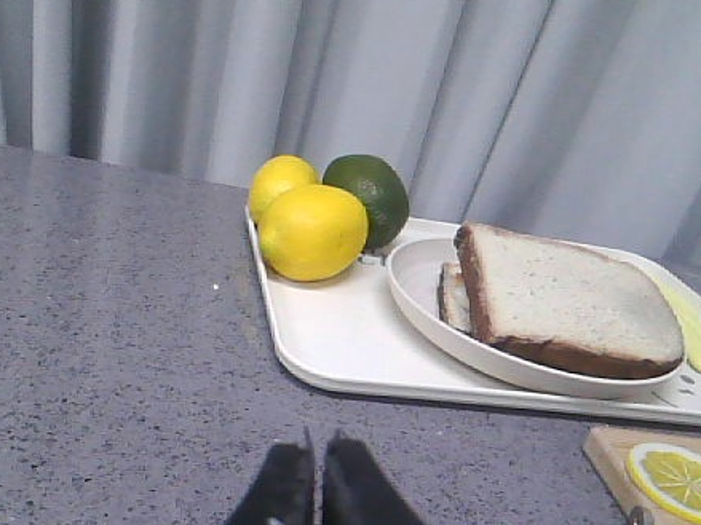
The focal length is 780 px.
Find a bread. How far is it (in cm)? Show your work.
Pixel: (567, 307)
Endpoints: (466, 281), (681, 335)
Span in the image = √((681 − 466)² + (335 − 281)²) = 222 px
Physical span ≈ 13.8 cm
Depth = focal length × physical span / span in the image = 780 × 13.8 / 222 = 48.5 cm
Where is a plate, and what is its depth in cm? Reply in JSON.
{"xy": [412, 265], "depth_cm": 58.1}
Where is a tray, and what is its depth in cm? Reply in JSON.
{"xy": [344, 339], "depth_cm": 47.3}
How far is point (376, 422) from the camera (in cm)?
40.6
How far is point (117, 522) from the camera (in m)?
0.306
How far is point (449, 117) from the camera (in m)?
0.690
